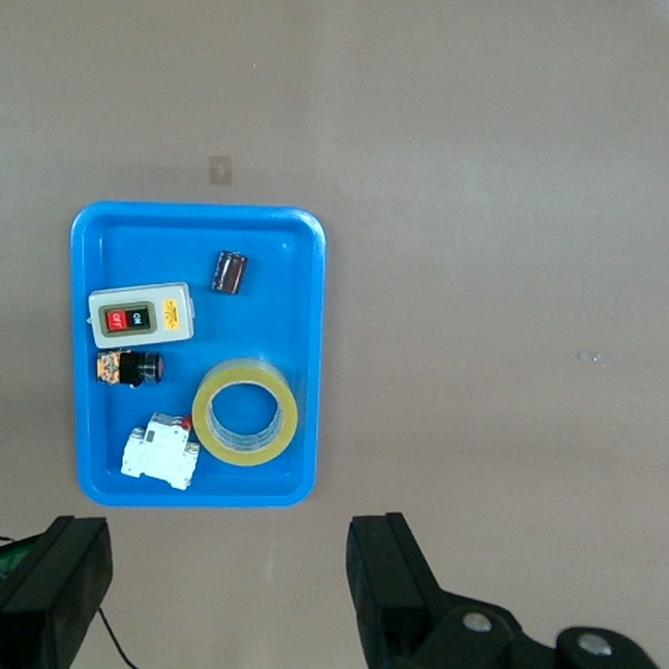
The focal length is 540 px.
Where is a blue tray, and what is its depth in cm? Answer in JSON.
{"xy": [124, 243], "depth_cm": 57.9}
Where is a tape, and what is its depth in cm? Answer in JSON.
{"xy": [236, 449], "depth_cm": 58.3}
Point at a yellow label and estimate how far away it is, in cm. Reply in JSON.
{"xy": [170, 312], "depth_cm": 54.6}
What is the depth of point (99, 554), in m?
0.19
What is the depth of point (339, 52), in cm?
55.8
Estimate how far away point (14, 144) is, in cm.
55.7
